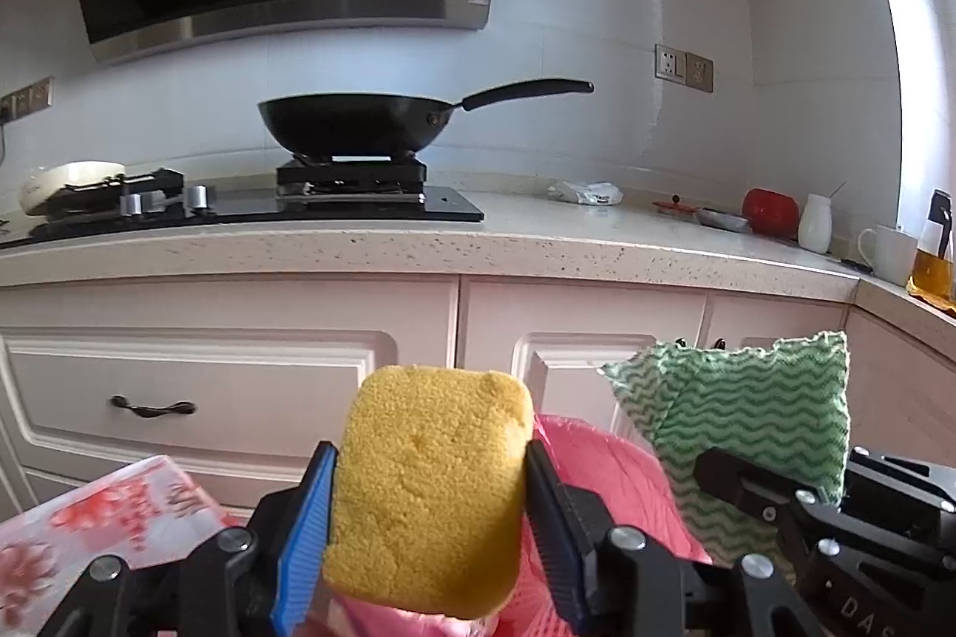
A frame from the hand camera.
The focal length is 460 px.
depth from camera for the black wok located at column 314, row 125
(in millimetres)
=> 561 millimetres
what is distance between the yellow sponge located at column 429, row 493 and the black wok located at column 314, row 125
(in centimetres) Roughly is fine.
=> 58 centimetres
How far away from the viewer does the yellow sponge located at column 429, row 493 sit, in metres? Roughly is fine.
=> 0.11 metres
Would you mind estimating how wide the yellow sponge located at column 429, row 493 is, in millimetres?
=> 47 millimetres
